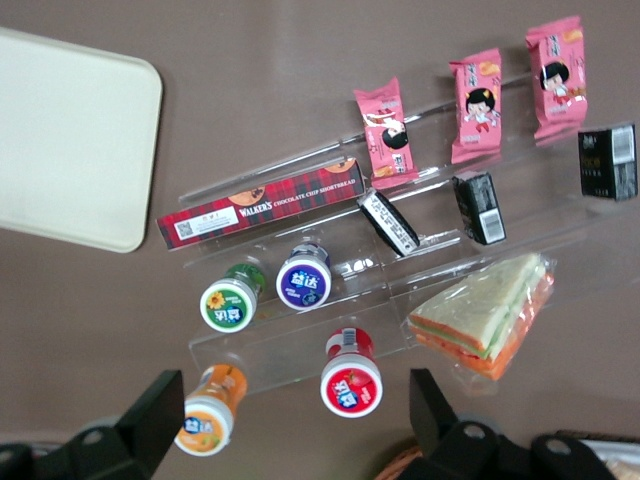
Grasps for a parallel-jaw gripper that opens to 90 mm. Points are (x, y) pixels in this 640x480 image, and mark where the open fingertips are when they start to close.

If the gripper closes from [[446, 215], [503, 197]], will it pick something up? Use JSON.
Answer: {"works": true}

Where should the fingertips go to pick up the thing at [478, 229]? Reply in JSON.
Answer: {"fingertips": [[449, 212], [502, 205]]}

